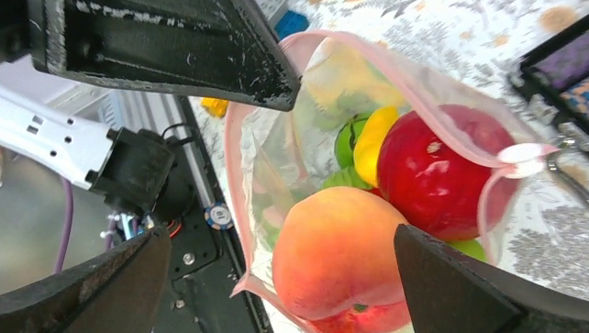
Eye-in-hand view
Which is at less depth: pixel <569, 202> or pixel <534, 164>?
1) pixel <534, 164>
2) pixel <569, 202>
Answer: 1)
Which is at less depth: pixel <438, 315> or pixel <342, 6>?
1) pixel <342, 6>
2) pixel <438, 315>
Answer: 2)
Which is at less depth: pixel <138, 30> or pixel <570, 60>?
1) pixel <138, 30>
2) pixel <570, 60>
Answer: 1)
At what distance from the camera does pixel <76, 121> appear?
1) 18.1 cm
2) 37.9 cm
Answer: 2)
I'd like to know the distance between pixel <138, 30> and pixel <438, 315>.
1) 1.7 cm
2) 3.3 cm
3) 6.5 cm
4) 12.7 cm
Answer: 4)
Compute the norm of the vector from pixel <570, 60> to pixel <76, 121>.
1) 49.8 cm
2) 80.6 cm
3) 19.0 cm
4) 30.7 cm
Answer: 1)
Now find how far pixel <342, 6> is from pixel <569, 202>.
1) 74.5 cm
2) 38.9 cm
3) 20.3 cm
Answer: 2)
